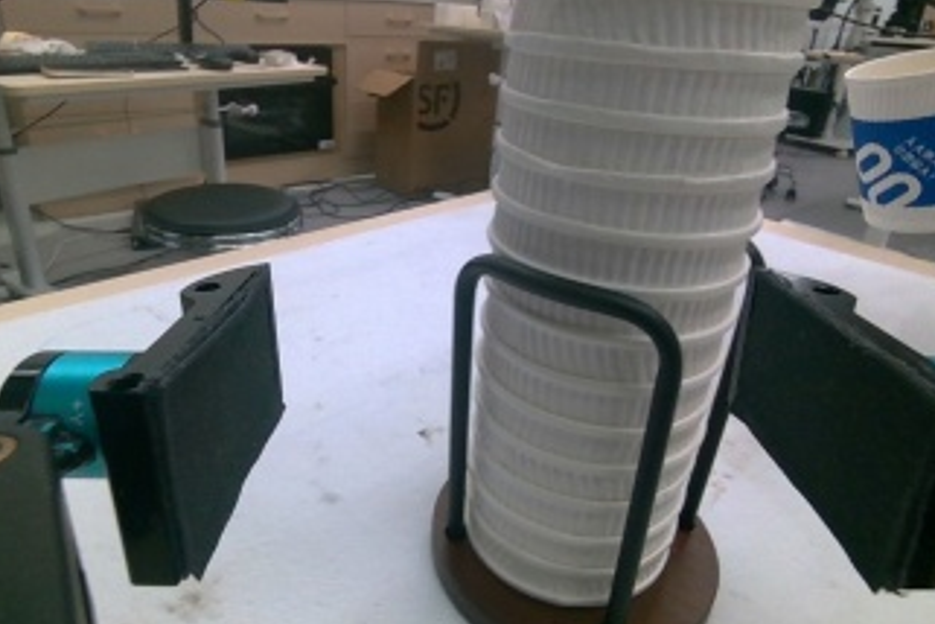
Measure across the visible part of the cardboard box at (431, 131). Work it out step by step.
Real size ≈ 61.4 cm
Opposite edges: (431, 42), (431, 190)
Size in the image = 190 - 42 = 148 px
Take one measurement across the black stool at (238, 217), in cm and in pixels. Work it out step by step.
Real size ≈ 30.6 cm
Opposite edges: (135, 217), (298, 217)
Size in the image = 298 - 135 = 163 px
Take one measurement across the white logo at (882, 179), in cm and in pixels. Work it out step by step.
Real size ≈ 4.0 cm
Opposite edges: (858, 156), (909, 204)
Size in the image = sqrt((909 - 858)^2 + (204 - 156)^2) = 70 px
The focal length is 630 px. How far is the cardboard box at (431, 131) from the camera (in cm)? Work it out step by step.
Depth = focal length * real size / size in the image = 630 * 61.4 / 148 = 261.4 cm
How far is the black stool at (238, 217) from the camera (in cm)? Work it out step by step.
Depth = focal length * real size / size in the image = 630 * 30.6 / 163 = 118.3 cm
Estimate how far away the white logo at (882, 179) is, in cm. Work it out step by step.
Depth = focal length * real size / size in the image = 630 * 4.0 / 70 = 36.0 cm
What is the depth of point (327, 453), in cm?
28.8
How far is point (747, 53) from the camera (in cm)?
13.9
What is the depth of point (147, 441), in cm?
6.4
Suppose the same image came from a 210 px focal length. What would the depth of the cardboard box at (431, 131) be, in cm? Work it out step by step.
Depth = focal length * real size / size in the image = 210 * 61.4 / 148 = 87.1 cm
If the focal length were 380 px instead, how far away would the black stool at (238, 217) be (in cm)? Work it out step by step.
Depth = focal length * real size / size in the image = 380 * 30.6 / 163 = 71.3 cm
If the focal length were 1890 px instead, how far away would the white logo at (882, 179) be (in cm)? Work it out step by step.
Depth = focal length * real size / size in the image = 1890 * 4.0 / 70 = 108.0 cm
